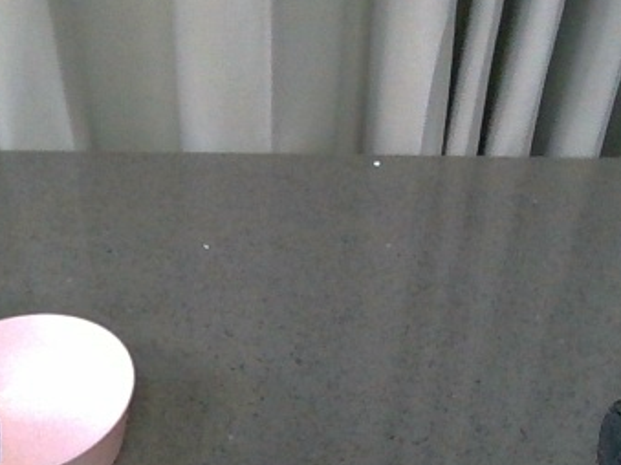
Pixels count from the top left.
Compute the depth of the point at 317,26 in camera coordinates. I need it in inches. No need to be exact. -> 26
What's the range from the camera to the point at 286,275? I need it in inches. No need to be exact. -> 21
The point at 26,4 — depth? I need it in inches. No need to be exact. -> 25
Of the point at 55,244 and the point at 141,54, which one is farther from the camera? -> point at 141,54
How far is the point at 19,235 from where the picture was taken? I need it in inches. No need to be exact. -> 22
